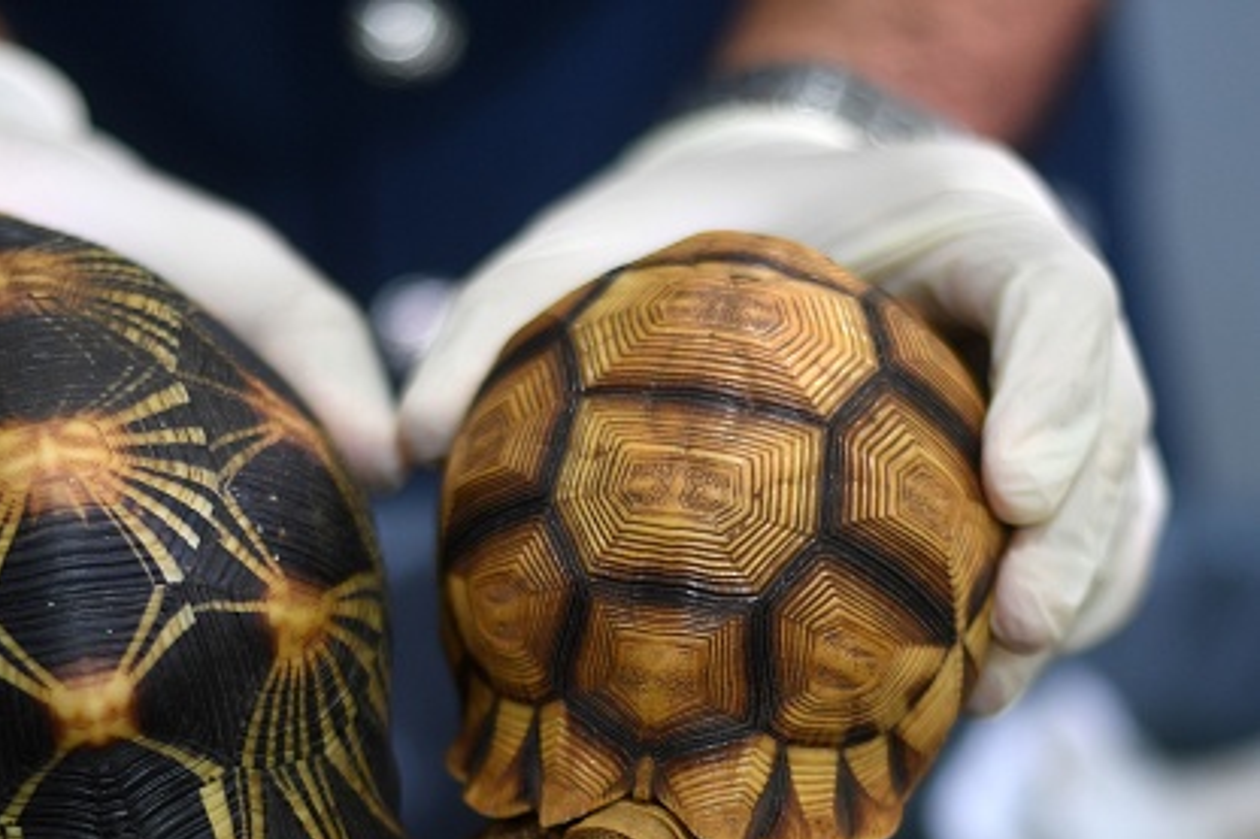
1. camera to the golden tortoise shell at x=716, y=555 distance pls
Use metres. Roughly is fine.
Somewhere near 0.55 metres.
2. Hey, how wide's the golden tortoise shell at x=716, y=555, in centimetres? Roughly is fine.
I'd estimate 10 centimetres.
